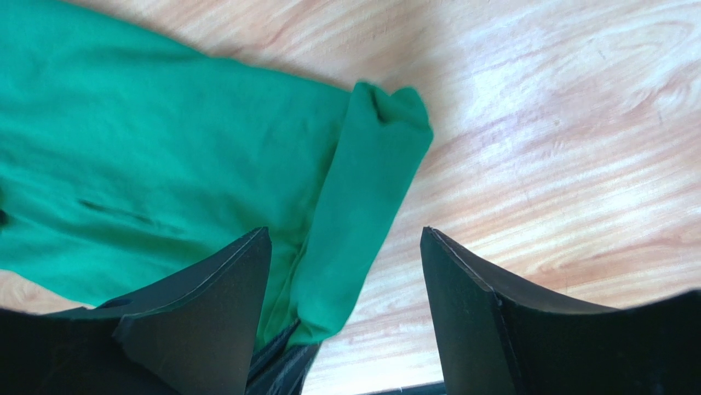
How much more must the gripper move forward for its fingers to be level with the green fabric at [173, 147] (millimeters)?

68 millimeters more.

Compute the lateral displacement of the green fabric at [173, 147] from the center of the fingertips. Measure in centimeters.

9.8 centimeters left to line up with the green fabric at [173, 147].

